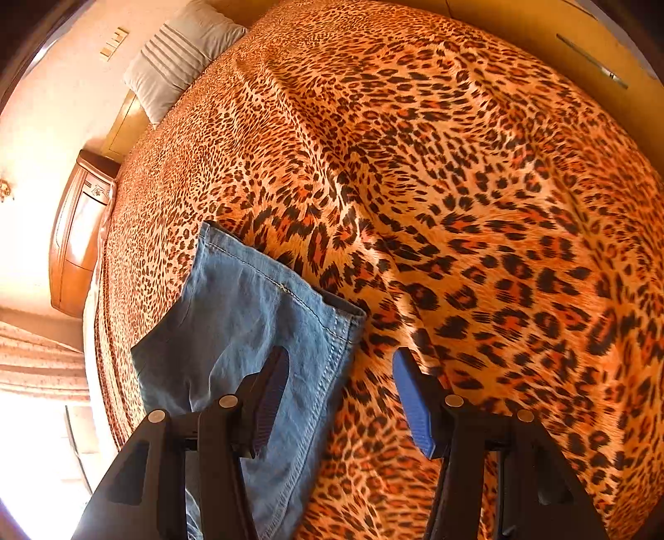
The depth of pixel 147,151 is 59 centimeters.
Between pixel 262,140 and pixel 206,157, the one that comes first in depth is pixel 262,140.
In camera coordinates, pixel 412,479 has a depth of 12 centimeters.
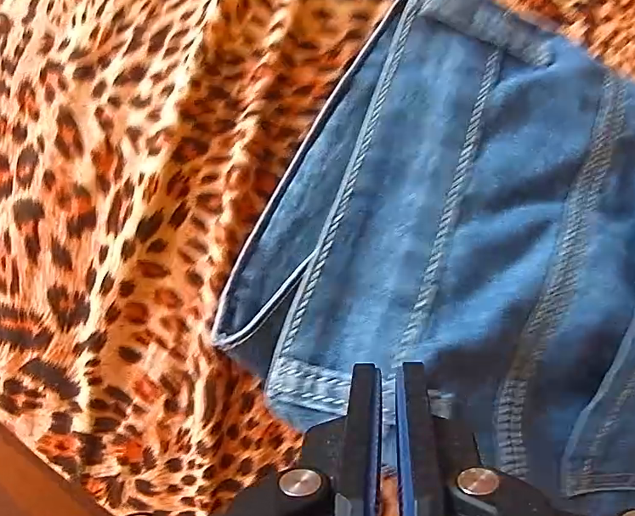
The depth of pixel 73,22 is 20 centimeters.
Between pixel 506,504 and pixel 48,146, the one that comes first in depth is pixel 506,504.
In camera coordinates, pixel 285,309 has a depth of 17 centimeters.
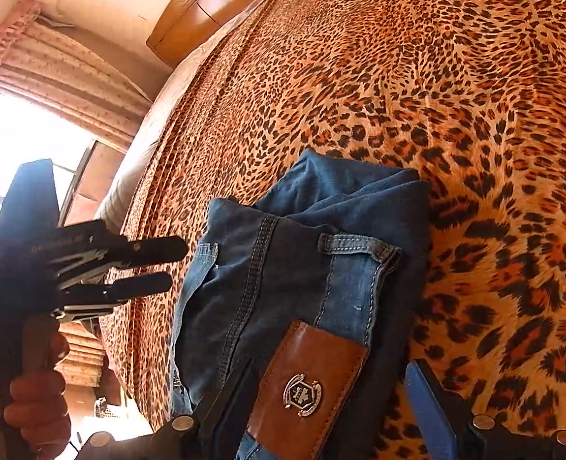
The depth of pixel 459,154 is 18 centimeters.
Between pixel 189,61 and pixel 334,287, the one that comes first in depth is pixel 334,287.
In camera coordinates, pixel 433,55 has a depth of 23 centimeters.
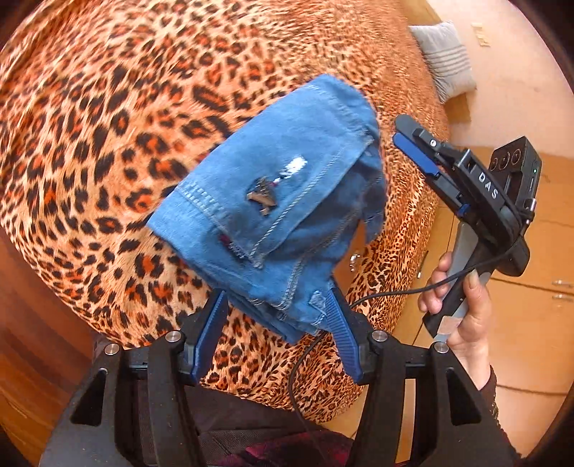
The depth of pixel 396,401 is 4 centimeters.
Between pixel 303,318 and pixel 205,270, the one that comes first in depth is pixel 205,270.
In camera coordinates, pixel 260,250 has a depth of 15 centimeters.
